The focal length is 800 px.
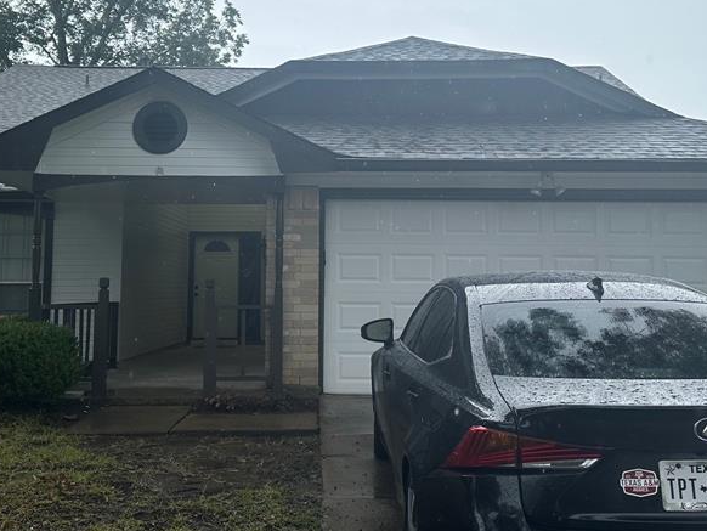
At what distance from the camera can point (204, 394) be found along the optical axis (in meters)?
8.61

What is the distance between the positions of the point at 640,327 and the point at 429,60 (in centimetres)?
835

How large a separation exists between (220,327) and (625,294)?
1228 centimetres

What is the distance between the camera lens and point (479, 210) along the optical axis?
366 inches

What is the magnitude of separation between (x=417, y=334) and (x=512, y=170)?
4.50 m

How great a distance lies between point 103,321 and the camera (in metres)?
8.57

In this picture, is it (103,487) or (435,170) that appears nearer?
(103,487)

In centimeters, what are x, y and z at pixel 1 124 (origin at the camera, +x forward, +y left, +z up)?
(1346, 607, 243)

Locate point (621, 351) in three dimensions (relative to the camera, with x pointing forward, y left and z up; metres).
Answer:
(3.33, -1.09, -0.34)

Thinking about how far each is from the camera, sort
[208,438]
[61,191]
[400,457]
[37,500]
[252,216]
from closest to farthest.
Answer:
[400,457] < [37,500] < [208,438] < [61,191] < [252,216]

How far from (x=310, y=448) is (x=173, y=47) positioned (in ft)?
89.7

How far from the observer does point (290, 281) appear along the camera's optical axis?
30.1ft

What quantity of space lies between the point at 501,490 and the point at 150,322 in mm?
11287

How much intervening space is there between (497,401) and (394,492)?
2781 mm

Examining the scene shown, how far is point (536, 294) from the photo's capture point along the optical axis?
3.80m

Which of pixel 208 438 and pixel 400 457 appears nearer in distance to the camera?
pixel 400 457

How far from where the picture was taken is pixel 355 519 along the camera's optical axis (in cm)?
501

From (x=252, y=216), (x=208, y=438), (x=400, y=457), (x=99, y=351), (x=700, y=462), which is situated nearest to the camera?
(x=700, y=462)

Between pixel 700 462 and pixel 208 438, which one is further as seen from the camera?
pixel 208 438

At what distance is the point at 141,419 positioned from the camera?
7.88 metres

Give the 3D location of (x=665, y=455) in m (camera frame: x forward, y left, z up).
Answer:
(2.75, -1.03, -0.62)

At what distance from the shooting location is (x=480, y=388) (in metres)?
3.15

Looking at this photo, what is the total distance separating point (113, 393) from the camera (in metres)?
9.02
